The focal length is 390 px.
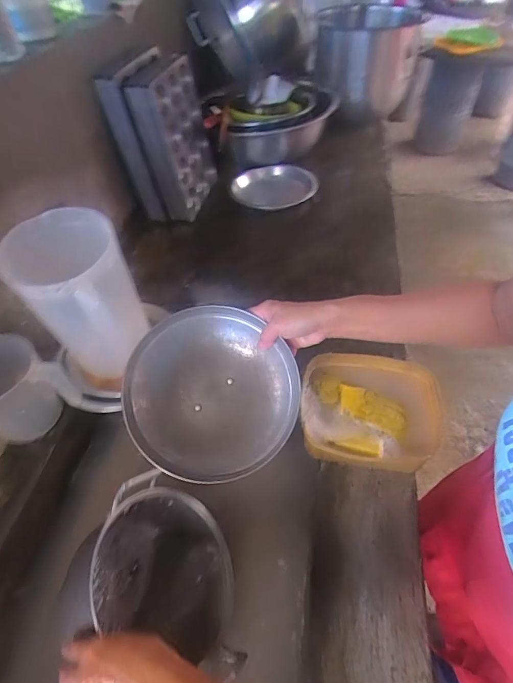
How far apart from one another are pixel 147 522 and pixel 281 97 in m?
1.215

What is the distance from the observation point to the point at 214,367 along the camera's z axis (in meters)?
0.521

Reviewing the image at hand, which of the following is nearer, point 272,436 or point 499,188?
point 272,436

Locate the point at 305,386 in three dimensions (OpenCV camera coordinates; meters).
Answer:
(0.077, 0.071, 0.622)

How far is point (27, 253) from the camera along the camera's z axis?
1.732ft

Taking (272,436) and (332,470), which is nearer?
(272,436)

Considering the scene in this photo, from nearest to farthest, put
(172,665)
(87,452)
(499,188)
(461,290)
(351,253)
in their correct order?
(172,665) → (461,290) → (87,452) → (351,253) → (499,188)

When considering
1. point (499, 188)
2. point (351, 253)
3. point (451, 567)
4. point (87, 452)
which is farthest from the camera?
point (499, 188)

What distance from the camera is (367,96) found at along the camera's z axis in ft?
3.935

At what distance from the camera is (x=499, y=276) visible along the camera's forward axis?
6.733 ft

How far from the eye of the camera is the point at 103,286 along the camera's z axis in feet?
1.654

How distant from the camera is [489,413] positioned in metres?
1.465

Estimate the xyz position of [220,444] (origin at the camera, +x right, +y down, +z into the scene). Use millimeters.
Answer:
(-45, 130, 494)

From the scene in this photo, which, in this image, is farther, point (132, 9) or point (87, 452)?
point (132, 9)

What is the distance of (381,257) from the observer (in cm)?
88.8

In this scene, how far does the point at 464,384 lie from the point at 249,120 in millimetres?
1193

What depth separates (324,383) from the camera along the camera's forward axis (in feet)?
2.059

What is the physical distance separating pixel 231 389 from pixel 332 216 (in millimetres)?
685

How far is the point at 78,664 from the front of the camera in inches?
15.08

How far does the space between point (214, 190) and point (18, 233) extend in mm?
583

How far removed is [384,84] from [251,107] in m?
0.417

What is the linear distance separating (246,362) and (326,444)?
0.166m

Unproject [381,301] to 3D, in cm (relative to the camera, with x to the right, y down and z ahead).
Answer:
(14.6, -4.6, 46.0)
